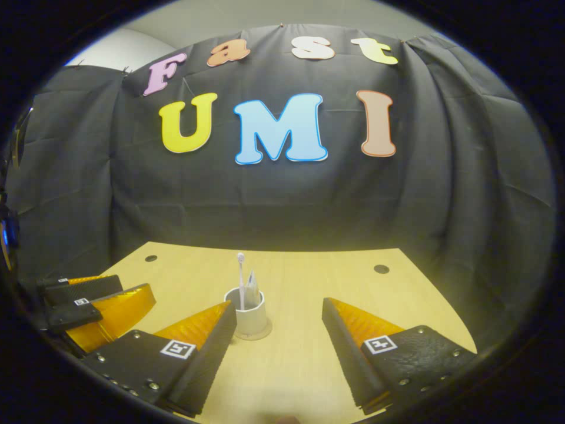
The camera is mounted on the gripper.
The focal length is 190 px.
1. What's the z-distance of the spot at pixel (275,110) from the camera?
about 64.0 centimeters
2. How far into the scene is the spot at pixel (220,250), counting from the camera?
about 67.5 centimeters
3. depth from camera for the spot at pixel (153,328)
about 26.7 centimeters
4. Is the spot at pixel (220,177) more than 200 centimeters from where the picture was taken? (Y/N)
N
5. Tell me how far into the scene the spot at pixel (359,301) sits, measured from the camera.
about 39.0 centimeters
